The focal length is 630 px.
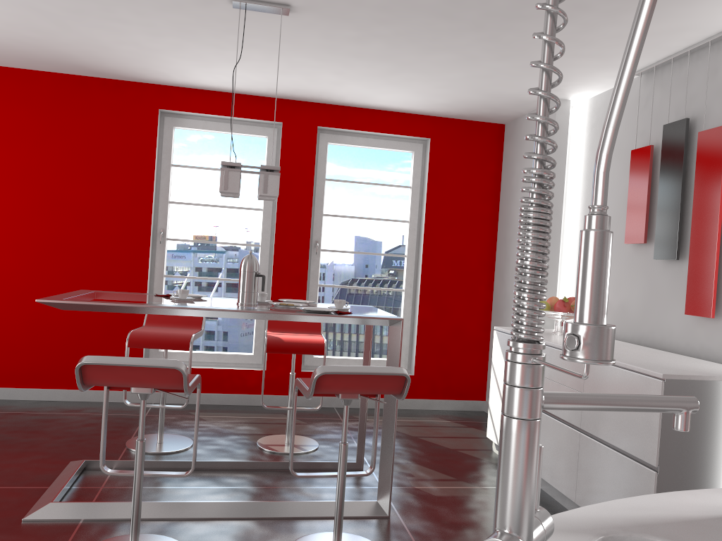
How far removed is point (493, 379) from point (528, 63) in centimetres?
212

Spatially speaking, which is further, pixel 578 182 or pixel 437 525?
pixel 578 182

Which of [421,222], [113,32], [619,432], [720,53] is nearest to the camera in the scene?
[619,432]

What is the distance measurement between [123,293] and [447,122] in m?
3.25

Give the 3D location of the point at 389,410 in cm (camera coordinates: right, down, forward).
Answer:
(14, 71, 315)

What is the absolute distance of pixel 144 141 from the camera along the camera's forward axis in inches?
200

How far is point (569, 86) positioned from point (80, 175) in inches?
149

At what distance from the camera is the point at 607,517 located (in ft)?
3.29

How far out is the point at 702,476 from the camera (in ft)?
8.82

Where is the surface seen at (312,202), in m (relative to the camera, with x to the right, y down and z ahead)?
(-0.42, -0.59, 5.47)

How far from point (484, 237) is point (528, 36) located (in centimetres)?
234

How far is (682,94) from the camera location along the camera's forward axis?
3.65 metres

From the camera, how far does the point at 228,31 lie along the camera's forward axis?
12.3 ft

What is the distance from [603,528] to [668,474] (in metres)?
2.00

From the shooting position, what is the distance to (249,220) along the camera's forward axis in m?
5.36

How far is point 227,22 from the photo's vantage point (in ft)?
11.9

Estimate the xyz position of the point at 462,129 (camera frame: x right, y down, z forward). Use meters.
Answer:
(0.91, -1.25, 5.57)

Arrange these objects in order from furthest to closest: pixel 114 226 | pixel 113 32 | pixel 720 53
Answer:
pixel 114 226 > pixel 113 32 > pixel 720 53

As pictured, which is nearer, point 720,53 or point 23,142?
point 720,53

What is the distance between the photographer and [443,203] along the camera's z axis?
5.55 m

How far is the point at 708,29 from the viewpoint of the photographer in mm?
3255

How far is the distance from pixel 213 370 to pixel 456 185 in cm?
264

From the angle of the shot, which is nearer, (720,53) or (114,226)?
(720,53)
